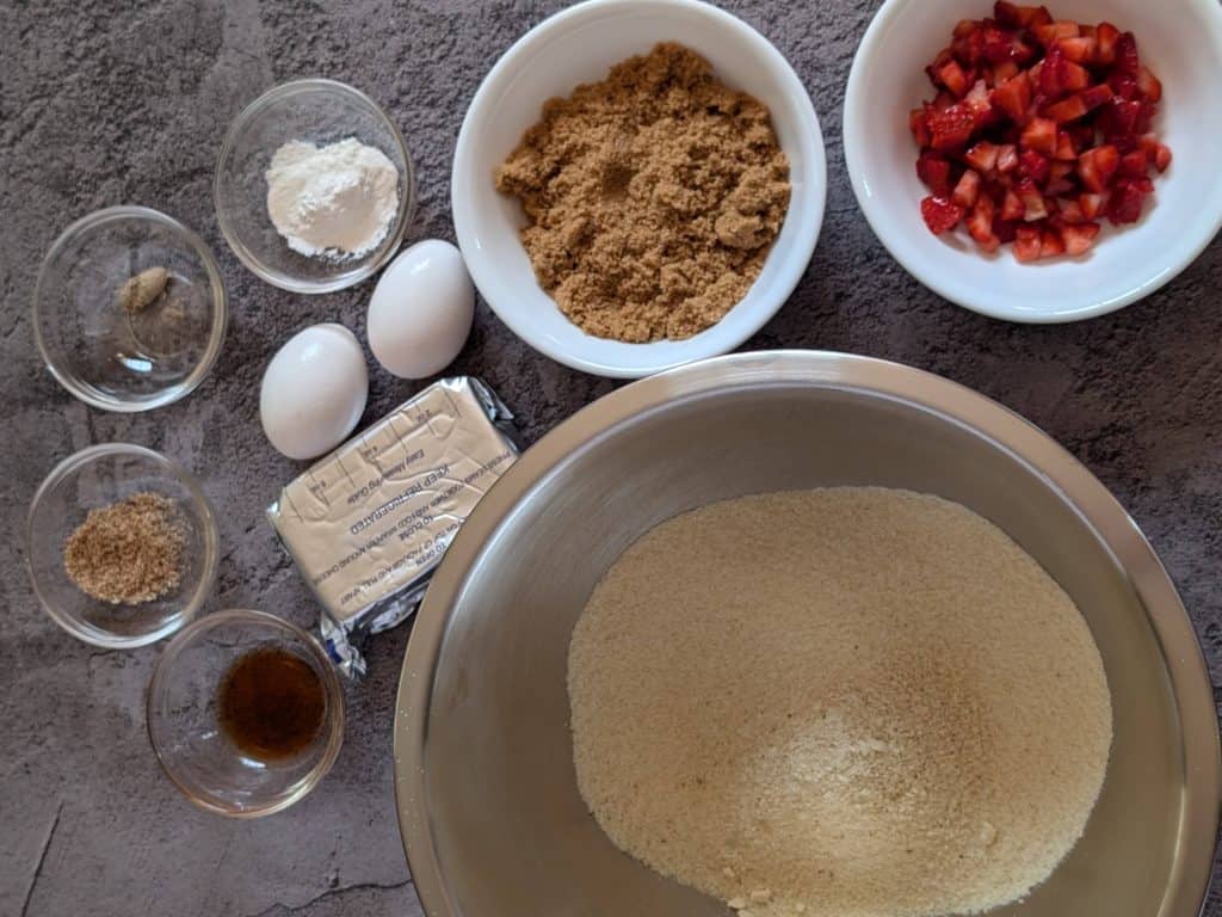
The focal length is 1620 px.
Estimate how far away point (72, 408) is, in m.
0.672
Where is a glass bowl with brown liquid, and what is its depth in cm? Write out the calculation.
Position in the image: (246, 713)
Endpoints: (229, 610), (260, 813)
Apparent size = √((260 - 229)² + (813 - 610)²) = 205 px
Physical size ≈ 8.4 cm
Depth = focal length · physical size / apparent size = 1620 · 8.4 / 205 = 66.4 cm
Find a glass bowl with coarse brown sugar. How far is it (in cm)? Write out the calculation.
Position in the image: (121, 546)
Endpoints: (102, 445), (139, 646)
Apparent size = √((139 - 102)² + (646 - 445)²) = 204 px
Physical size ≈ 8.3 cm
Depth = focal length · physical size / apparent size = 1620 · 8.3 / 204 = 65.9 cm
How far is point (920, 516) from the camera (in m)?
0.593
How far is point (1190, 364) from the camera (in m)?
0.623
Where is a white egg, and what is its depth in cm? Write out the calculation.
Position in the image: (314, 392)
Endpoints: (289, 456), (340, 325)
Apparent size = √((340 - 289)² + (456 - 325)²) = 141 px
Physical size ≈ 5.5 cm
Depth = focal length · physical size / apparent size = 1620 · 5.5 / 141 = 63.2 cm
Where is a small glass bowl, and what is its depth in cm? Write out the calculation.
Position in the image: (254, 158)
Endpoints: (282, 288), (322, 80)
Apparent size = √((322 - 282)² + (288 - 80)²) = 212 px
Physical size ≈ 8.5 cm
Depth = focal length · physical size / apparent size = 1620 · 8.5 / 212 = 65.0 cm
